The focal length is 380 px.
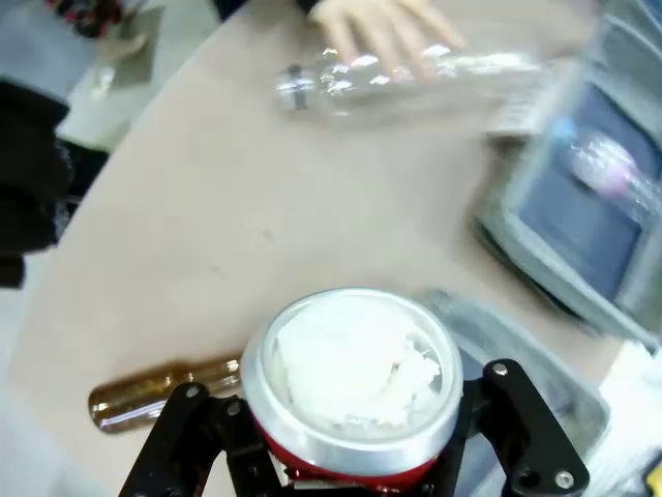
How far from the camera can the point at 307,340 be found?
0.10 m

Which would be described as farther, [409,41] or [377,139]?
[377,139]

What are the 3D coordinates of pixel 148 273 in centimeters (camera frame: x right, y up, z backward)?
(-18.1, -1.9, -34.2)

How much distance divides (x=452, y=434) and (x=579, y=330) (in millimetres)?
349

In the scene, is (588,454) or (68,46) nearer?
(588,454)

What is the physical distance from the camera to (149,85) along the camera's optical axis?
3.594 feet

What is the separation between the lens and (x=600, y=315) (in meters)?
0.27

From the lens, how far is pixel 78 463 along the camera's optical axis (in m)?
0.33

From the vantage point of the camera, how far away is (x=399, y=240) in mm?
345

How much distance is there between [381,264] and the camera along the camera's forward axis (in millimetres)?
344

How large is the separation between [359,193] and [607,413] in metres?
0.32

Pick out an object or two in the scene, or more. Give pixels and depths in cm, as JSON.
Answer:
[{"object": "crushed red can", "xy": [352, 378], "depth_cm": 9.6}]

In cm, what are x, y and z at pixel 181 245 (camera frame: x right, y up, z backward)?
(-14.5, 0.8, -34.3)

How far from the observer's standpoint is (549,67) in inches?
11.95

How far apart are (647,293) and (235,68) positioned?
1.620 feet

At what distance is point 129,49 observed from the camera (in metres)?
1.09

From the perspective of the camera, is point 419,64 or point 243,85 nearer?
point 419,64

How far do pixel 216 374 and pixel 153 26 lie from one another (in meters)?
1.36
